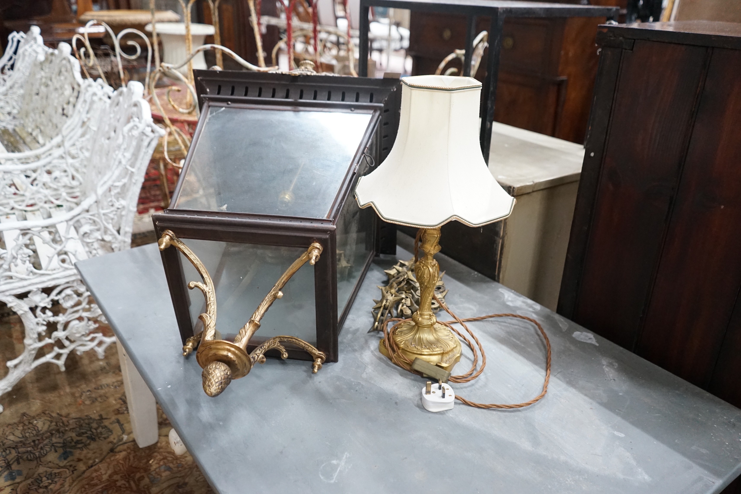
* **Euclidean distance the glass lantern located at (278, 201) to the table lamp located at (435, 193):** 26 cm
* **proximity winner the point at (143, 305) vs the glass lantern located at (278, 201):** the glass lantern located at (278, 201)
* **the point at (375, 90) or the point at (416, 157) in front:** the point at (416, 157)
* **distance between the point at (143, 305) and the point at (416, 157):** 67 cm
* **estimated depth of the table lamp located at (435, 193):** 113 cm
* **distance camera to the point at (324, 244):** 118 cm
* **3D distance between the point at (375, 90) and the point at (324, 244):** 35 cm
